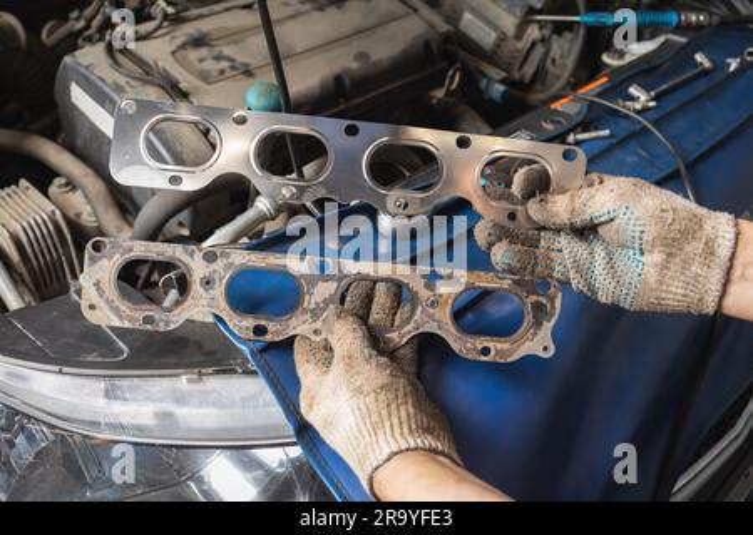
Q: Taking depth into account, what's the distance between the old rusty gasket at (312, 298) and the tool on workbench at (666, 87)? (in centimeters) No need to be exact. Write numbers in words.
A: forty-nine centimetres
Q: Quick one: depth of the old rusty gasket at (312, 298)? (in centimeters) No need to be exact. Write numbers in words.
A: ninety-one centimetres
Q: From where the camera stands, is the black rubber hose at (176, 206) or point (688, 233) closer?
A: point (688, 233)
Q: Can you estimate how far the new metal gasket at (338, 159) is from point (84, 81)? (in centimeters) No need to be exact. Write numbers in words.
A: thirty-four centimetres
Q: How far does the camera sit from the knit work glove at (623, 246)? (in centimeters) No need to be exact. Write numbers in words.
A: ninety centimetres
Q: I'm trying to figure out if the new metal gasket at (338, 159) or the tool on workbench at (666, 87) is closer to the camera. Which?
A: the new metal gasket
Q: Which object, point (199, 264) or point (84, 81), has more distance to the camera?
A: point (84, 81)
